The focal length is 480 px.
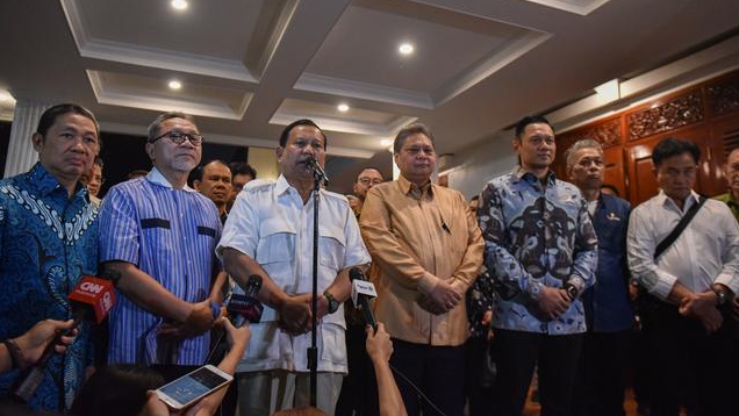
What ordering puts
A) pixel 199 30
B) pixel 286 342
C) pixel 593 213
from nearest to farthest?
pixel 286 342 → pixel 593 213 → pixel 199 30

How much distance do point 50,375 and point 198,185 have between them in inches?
81.9

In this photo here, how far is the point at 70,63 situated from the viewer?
491 centimetres

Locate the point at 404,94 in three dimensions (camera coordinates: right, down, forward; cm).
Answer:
(45, -144, 609)

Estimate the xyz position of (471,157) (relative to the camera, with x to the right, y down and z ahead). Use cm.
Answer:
(174, -87, 821)

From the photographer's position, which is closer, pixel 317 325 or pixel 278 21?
pixel 317 325

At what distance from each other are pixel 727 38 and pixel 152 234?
5176 millimetres

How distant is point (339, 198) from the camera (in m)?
2.06

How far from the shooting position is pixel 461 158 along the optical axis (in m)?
8.46

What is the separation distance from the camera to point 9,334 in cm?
139

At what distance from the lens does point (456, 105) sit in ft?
19.7

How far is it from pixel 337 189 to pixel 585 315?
9.54 metres

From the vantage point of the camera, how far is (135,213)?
1.70 m

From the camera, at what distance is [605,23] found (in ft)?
13.4

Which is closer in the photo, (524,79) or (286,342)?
(286,342)

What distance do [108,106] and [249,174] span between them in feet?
11.2

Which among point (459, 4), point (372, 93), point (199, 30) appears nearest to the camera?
point (459, 4)

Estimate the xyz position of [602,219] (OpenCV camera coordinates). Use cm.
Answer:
(130, 6, 267)

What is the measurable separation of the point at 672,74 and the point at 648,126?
1.90ft

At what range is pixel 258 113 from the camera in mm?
6325

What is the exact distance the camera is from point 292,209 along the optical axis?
191 cm

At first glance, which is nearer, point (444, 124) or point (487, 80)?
point (487, 80)

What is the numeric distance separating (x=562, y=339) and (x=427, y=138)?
3.52ft
